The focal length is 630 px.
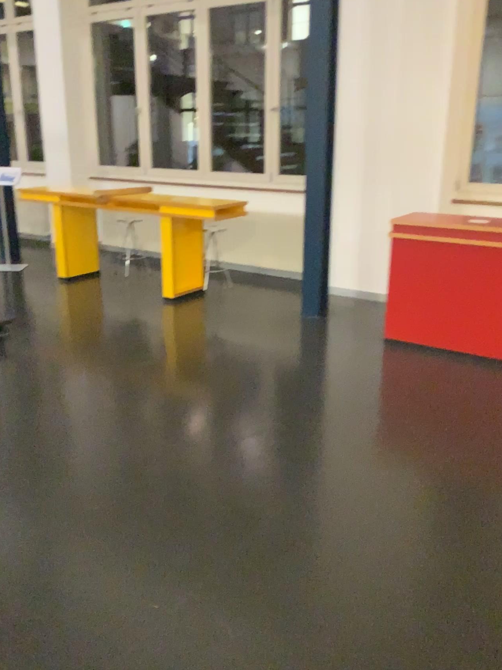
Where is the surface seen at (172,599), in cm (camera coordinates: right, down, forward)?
(-25, 85, 205)

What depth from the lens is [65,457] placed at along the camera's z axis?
2.90 m

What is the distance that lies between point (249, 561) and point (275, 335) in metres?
2.44

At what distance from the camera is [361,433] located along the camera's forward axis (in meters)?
3.14

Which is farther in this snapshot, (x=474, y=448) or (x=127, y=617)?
(x=474, y=448)

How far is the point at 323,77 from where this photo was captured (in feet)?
15.2

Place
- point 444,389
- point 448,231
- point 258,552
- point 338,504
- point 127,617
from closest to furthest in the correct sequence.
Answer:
point 127,617, point 258,552, point 338,504, point 444,389, point 448,231

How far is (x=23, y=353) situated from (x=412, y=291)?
8.79 feet

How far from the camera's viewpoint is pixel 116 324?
4.83m

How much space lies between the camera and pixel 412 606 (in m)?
2.02

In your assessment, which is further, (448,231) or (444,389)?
(448,231)

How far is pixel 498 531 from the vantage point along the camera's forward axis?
239 cm

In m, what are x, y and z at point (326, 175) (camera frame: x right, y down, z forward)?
(0.59, -1.25, 4.87)

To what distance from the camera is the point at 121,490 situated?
2648 mm

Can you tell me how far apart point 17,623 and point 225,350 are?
97.9 inches

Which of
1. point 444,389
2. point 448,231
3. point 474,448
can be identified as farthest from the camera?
point 448,231

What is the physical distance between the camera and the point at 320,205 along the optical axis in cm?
489

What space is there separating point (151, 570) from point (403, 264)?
2.88m

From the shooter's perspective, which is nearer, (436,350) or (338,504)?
(338,504)

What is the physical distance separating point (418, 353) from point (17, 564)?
2912 millimetres

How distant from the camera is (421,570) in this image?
86.1 inches

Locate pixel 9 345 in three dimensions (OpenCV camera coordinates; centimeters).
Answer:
(-169, 7, 438)

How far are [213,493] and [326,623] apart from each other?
2.68 feet
